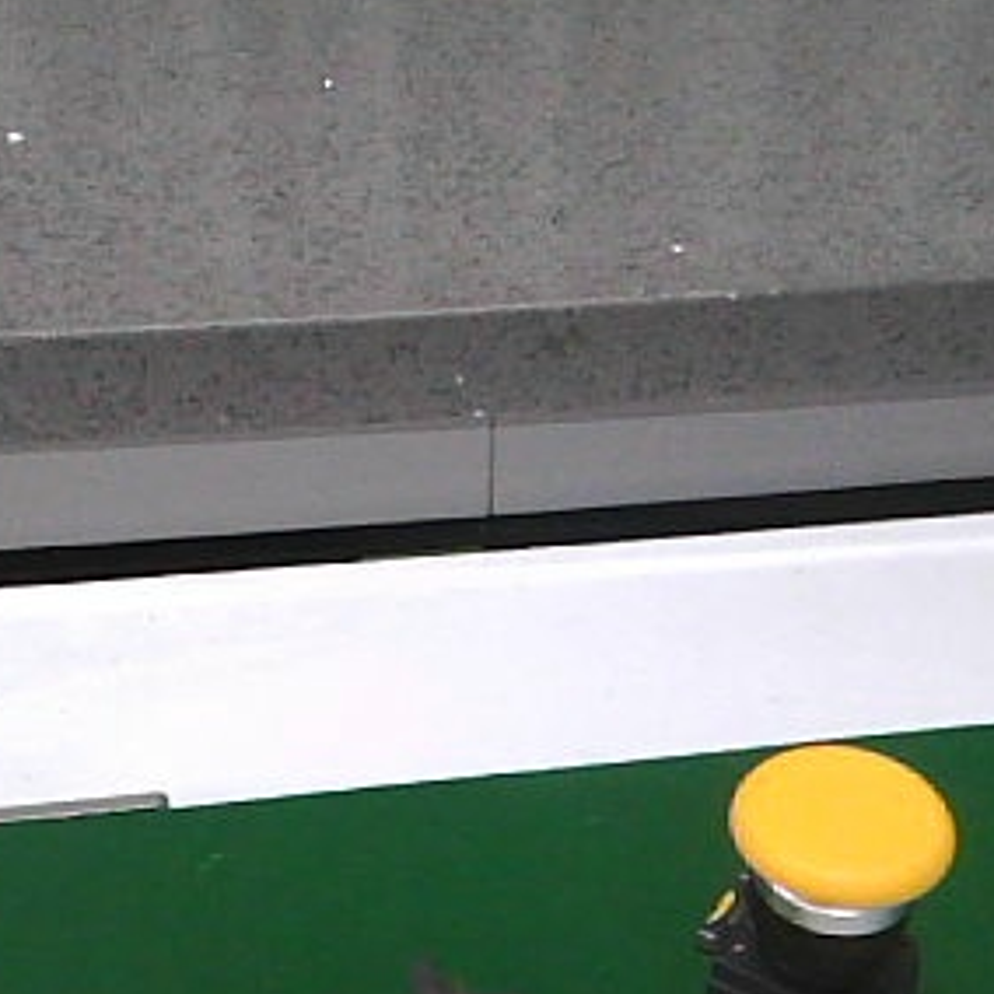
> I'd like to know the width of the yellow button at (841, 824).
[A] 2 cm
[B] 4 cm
B
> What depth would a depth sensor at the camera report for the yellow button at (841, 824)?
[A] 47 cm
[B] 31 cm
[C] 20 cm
B
